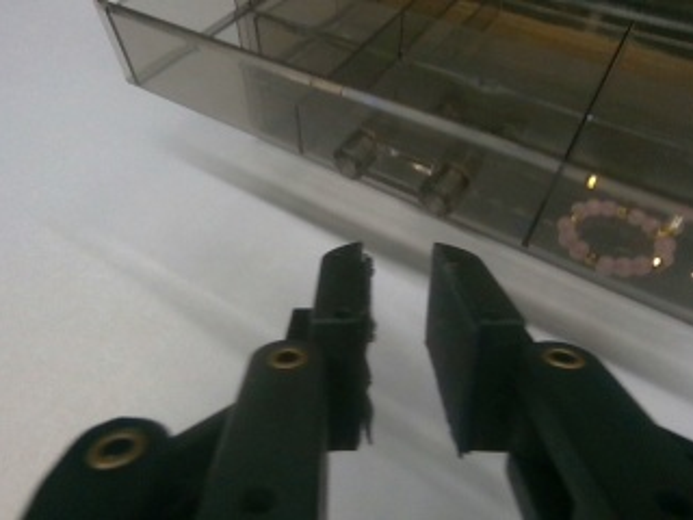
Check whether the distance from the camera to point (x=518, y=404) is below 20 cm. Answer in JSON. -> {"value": true}
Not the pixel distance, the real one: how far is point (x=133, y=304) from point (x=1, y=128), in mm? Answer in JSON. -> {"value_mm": 160}
